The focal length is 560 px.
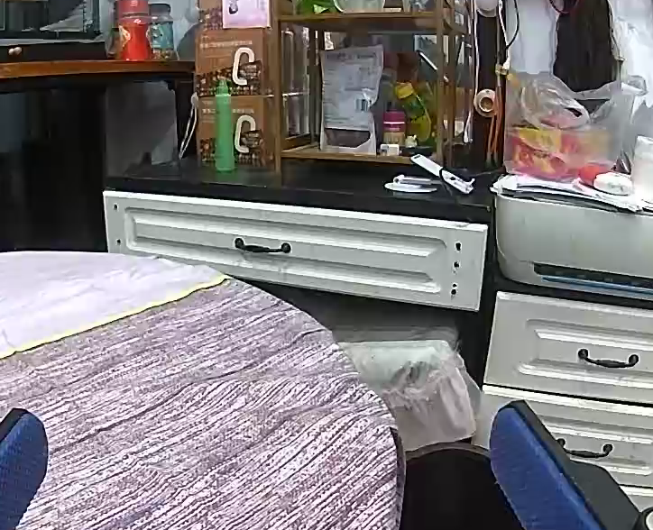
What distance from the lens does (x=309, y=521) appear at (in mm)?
278

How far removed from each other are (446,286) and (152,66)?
861mm

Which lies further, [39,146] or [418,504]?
[39,146]

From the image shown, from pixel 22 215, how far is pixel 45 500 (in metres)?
1.712

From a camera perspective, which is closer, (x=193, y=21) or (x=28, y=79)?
(x=28, y=79)

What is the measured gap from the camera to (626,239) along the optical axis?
30.11 inches

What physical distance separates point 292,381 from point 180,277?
0.275 meters

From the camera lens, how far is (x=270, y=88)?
120.1cm

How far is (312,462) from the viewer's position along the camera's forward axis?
0.328 metres

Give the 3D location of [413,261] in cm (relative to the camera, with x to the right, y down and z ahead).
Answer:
(14.9, -0.5, 93.6)

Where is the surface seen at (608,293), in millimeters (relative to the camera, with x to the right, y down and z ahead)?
(465, 48, 827)

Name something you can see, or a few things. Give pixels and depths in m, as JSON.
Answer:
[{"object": "bin", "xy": [446, 512], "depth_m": 0.615}]

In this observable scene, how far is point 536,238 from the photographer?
828 millimetres

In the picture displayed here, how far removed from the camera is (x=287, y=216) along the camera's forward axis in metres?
0.994

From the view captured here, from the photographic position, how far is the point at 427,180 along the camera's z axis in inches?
39.63

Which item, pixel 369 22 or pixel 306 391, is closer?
pixel 306 391

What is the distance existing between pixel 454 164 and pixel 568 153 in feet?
1.017

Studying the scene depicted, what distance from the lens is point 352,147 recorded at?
1.144 meters
